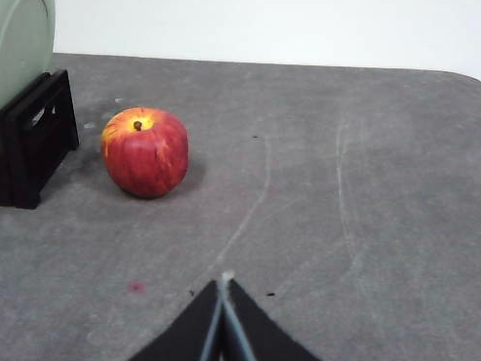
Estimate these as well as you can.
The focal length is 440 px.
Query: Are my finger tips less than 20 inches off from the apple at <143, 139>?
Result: yes
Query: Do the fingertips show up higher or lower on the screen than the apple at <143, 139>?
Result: lower
